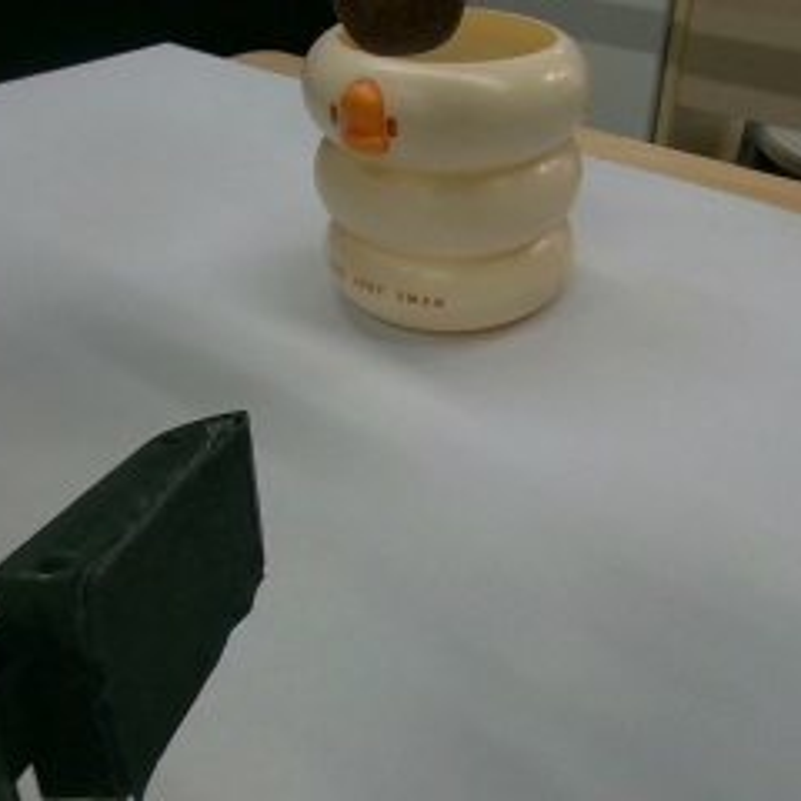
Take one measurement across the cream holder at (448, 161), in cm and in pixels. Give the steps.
Real span ≈ 9.5 cm
Opposite edges: (320, 189), (578, 157)
Span in the image = √((578 − 320)² + (189 − 157)²) = 260 px
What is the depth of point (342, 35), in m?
0.249
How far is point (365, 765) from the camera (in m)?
0.158
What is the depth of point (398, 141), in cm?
22.9
